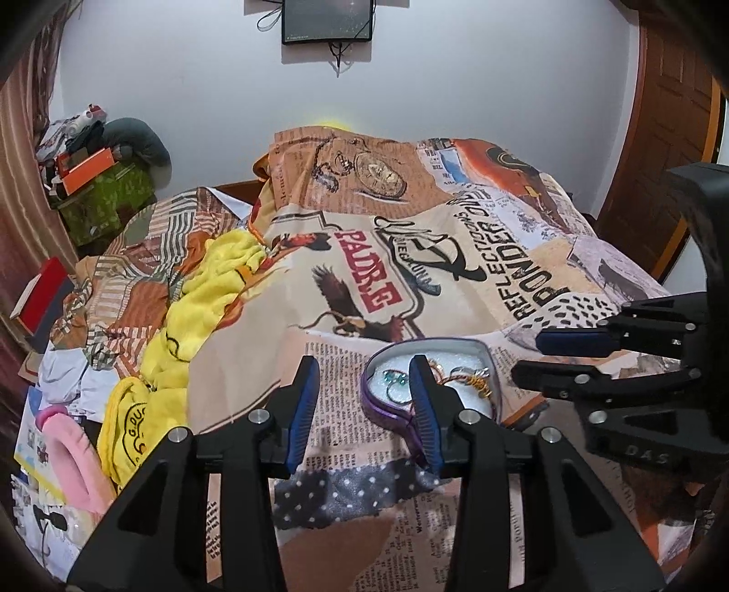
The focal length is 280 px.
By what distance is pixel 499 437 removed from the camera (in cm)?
6.7

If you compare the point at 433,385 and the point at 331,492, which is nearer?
the point at 433,385

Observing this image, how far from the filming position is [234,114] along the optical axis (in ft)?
3.547

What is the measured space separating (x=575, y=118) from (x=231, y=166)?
2.147m

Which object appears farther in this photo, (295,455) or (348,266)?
(348,266)

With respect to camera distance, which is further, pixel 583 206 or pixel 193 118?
pixel 583 206

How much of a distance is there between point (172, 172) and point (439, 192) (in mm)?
1481

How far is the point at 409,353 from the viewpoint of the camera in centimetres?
20.8

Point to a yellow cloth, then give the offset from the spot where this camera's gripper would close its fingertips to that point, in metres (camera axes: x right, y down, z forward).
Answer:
(205,292), offset (-0.215, -0.037, 0.204)

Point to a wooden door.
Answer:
[670, 137]

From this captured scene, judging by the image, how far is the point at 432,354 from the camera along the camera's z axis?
0.683ft

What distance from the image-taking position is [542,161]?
1419 millimetres

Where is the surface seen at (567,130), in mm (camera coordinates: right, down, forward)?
(1327, -1069, 1238)

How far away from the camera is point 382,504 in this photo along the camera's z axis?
0.462ft

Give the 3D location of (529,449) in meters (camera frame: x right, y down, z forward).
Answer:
(0.049, 0.047, 0.064)

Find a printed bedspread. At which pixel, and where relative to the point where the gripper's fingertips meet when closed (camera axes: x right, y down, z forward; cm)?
(456, 283), offset (9.6, -4.6, 15.5)

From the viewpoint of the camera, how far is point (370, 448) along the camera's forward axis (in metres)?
0.171

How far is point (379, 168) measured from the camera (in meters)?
0.586

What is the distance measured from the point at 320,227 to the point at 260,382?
1.053 feet

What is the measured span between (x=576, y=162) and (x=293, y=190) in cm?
202.5
